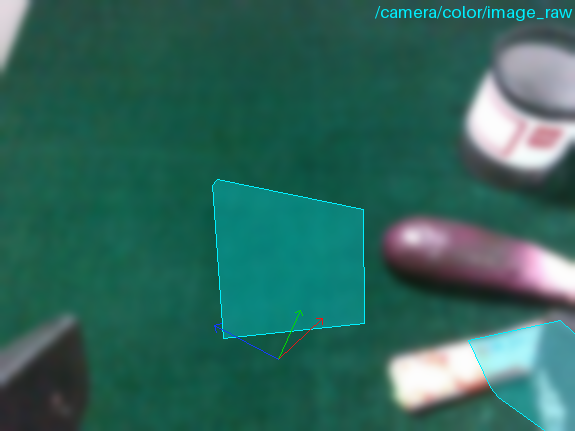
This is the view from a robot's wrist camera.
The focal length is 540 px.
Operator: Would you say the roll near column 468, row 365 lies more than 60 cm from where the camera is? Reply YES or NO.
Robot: NO
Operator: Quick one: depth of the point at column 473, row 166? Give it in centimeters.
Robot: That's 44.8 cm.
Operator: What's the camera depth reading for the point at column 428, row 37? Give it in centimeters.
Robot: Roughly 53.8 cm from the viewpoint.
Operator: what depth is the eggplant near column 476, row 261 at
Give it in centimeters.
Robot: Roughly 36.8 cm.
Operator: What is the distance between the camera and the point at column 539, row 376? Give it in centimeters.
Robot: 10.6 cm or so.
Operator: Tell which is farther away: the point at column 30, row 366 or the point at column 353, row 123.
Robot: Looks like the point at column 353, row 123.
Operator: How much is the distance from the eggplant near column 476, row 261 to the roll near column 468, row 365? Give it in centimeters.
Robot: 6.8 cm or so.
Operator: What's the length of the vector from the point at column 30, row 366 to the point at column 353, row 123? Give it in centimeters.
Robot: Just about 41.3 cm.
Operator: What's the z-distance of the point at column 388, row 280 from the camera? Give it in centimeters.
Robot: Approximately 39.8 cm.
